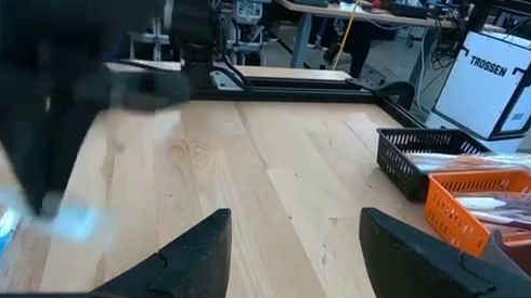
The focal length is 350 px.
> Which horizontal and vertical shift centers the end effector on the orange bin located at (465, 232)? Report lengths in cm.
20.0 centimeters to the right and 13.9 centimeters down.
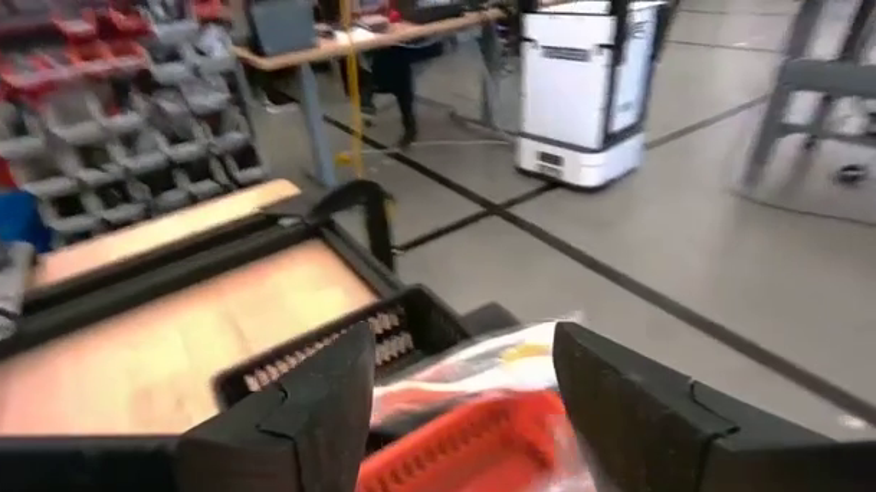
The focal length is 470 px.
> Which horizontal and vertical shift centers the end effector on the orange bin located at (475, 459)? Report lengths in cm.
2.1 centimeters to the right and 13.6 centimeters down.
